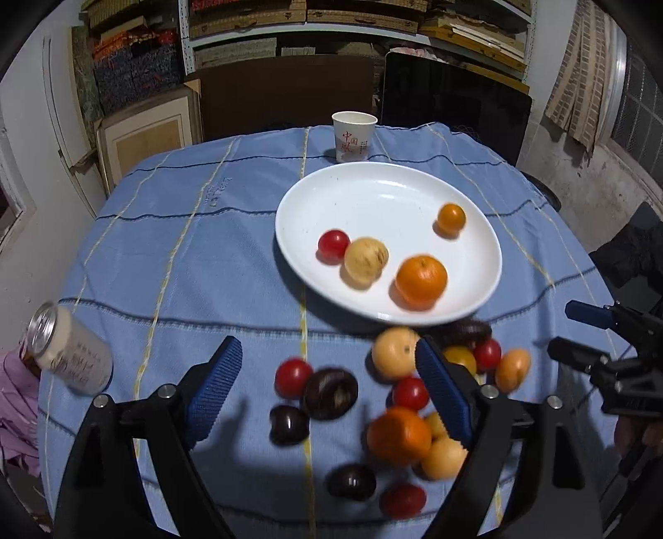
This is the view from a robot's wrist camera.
Question: Work out how far pixel (x=500, y=242) is from the camera's viewpoint. Answer in millimeters. A rough figure will do. Reply in plain English.
Answer: The camera is 303 mm from pixel (x=500, y=242).

Question: From where the camera stands, is pixel (x=470, y=385) or pixel (x=280, y=280) closer? Reply in plain English.
Answer: Pretty sure it's pixel (x=470, y=385).

Question: distance from camera to pixel (x=296, y=322) in millimeters? A rough figure will do. Reply in plain English.
Answer: I'd say 223 mm.

